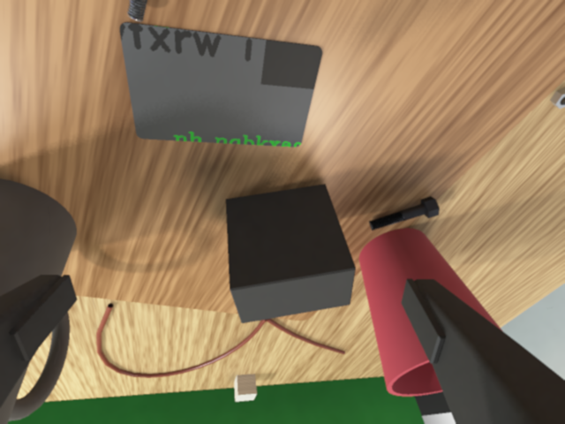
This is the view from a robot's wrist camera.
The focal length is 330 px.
closer to viewer the cube near [244, 387] vs the card near [218, 86] - the card
the nut near [559, 98] depth (from camera) - 18.6 cm
camera-to-cup near [387, 313] distance - 21.9 cm
less depth (the box near [287, 253] vs the bolt near [421, 208]) - the box
camera proximity the spot at pixel [435, 81] vs the spot at pixel [482, 307] - the spot at pixel [435, 81]
straight-line distance the cup near [387, 313] to the cube near [244, 387] - 27.4 cm
farther target (the spot at pixel [403, 26], the spot at pixel [267, 368]) - the spot at pixel [267, 368]
farther of the spot at pixel [561, 226] and the spot at pixel [30, 57] - the spot at pixel [561, 226]
